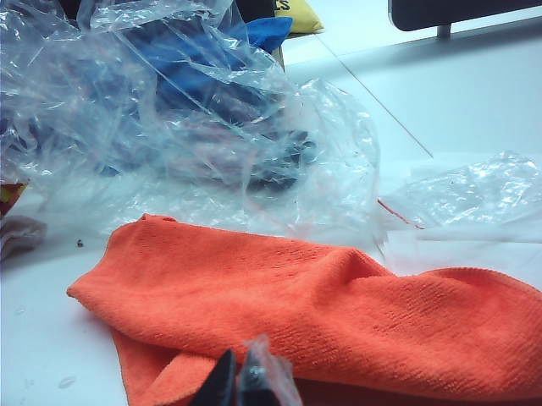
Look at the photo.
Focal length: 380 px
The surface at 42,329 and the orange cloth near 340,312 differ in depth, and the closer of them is the orange cloth near 340,312.
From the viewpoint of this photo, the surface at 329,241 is 12.0 in away.
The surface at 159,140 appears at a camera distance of 15.0 in.
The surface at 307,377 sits 8.0 in from the camera.
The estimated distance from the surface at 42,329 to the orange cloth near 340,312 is 8.5 in.
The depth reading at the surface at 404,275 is 10.6 in.
